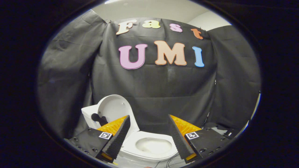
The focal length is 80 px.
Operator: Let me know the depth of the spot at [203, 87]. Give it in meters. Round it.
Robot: 0.77 meters.
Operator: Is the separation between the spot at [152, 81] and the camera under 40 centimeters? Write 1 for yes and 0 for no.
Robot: 0
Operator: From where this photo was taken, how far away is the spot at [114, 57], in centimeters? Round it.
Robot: It's roughly 67 centimeters from the lens.
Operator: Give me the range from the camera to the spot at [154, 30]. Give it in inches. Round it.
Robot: 24 inches or so.
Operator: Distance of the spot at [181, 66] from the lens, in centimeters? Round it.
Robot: Depth: 70 centimeters.
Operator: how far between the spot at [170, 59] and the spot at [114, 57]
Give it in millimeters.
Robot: Looks like 564 millimeters.
